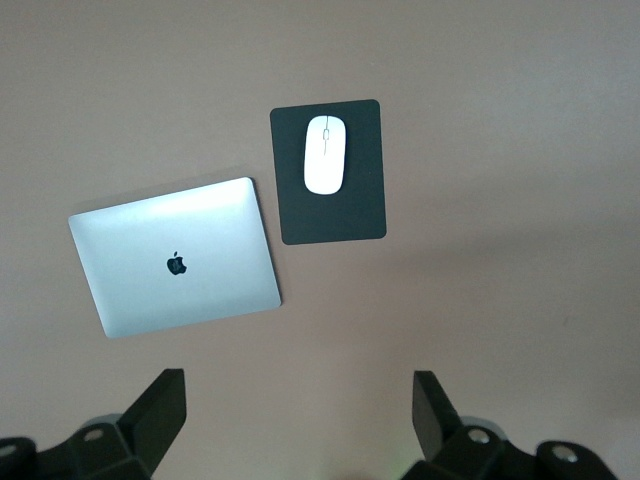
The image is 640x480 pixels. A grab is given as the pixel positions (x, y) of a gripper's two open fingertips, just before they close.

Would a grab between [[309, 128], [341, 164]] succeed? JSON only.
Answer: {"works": false, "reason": "too_narrow"}

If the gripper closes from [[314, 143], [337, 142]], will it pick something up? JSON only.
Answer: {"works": false, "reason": "too_narrow"}

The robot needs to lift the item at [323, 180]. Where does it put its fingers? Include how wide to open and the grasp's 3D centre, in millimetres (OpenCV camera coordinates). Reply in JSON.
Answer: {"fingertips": [[299, 155], [350, 159]], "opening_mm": 77, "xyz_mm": [3, -131, 584]}

